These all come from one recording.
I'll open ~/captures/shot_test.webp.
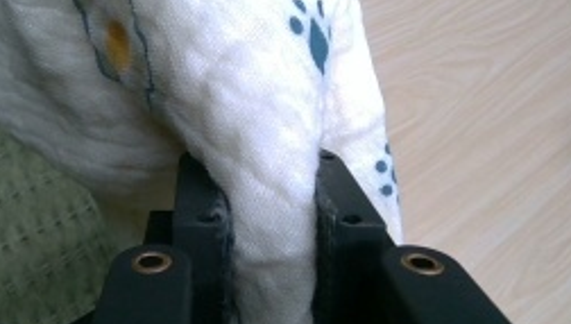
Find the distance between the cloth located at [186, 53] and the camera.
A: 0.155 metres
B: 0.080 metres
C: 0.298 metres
B
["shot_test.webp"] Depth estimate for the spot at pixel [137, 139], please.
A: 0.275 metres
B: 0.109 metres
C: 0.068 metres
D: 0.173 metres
B
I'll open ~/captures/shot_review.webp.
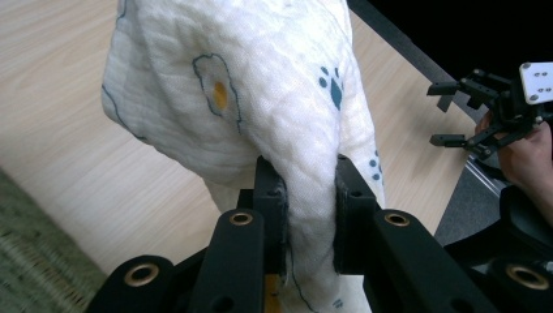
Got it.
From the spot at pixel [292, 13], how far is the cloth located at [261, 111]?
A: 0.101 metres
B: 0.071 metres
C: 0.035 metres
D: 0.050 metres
C
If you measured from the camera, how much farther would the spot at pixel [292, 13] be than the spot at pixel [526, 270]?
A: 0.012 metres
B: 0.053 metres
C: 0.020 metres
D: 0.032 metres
D
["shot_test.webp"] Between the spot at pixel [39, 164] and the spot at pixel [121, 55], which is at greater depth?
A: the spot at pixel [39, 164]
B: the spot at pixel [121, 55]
A
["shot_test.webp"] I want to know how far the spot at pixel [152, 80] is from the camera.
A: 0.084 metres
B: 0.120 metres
A
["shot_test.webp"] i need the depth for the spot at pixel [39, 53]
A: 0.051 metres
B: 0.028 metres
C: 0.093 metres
C
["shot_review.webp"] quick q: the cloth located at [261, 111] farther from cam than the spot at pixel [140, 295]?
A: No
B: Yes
B
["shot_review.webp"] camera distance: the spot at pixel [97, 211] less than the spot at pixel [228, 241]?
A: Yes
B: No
B
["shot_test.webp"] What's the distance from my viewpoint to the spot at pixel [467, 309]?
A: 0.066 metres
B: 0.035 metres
A
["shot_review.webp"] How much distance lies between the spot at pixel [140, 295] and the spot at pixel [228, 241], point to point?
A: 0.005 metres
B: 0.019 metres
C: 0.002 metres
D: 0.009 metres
B
